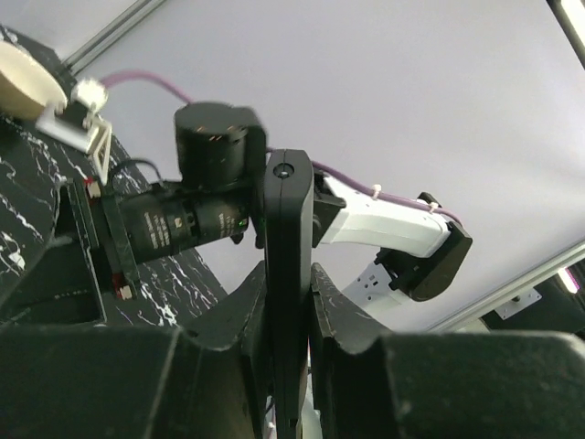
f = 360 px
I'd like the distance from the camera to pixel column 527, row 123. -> About 31.3 inches.
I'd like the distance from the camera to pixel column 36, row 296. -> About 9.2 inches.
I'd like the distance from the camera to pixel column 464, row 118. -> About 31.6 inches.
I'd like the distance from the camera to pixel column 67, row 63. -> About 32.8 inches.
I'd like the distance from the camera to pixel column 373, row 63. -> About 31.5 inches.
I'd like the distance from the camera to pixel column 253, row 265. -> About 35.0 inches.
